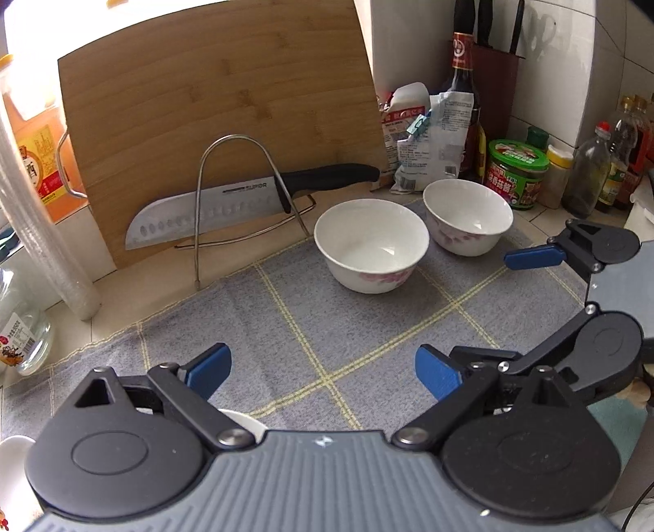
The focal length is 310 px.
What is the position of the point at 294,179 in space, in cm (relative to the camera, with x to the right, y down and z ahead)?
(-3.1, -10.3, 31.7)

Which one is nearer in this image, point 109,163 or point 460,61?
point 109,163

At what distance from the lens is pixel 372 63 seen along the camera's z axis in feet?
1.24

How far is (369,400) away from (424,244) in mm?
149

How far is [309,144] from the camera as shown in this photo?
0.33 metres

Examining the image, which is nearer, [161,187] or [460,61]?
[161,187]

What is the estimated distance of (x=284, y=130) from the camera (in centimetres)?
30.6

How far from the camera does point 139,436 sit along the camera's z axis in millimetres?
50

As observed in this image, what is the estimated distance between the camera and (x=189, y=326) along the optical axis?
0.29 meters

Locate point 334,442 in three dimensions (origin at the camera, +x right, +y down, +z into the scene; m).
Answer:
(0.002, 0.034, 0.056)

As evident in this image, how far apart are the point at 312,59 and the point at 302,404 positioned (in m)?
0.36

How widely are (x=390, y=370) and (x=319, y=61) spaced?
0.34m

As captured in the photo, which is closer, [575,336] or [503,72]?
[575,336]

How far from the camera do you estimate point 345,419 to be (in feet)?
0.72

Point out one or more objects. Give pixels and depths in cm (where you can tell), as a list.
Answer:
- knife block [495, 82]: 36.0 cm
- green-lidded jar [517, 174]: 36.1 cm
- bamboo cutting board [221, 115]: 27.0 cm
- grey checked mat [286, 327]: 28.4 cm
- wire rack [198, 210]

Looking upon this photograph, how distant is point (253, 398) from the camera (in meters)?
0.24

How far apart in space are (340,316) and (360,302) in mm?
25

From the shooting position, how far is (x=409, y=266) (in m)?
0.26
